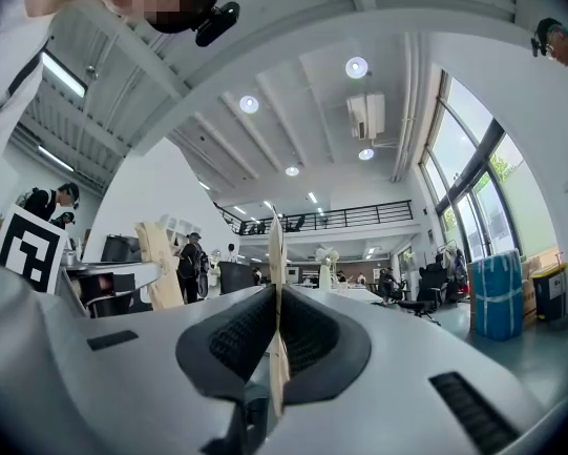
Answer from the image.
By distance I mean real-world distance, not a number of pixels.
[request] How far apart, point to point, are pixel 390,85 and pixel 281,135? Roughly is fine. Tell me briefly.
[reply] My estimate is 382 cm.
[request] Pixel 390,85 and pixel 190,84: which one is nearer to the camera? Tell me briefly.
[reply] Pretty sure it's pixel 190,84.
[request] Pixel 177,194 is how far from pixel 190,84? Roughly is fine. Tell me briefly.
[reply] My estimate is 263 cm.
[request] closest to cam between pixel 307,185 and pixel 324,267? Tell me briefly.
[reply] Pixel 324,267 is nearer the lens.
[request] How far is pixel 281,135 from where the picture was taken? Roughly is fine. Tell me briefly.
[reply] The camera is 516 cm from pixel 281,135.
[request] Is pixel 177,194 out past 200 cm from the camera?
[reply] Yes
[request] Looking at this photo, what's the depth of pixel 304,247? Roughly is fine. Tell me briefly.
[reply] 645 cm.
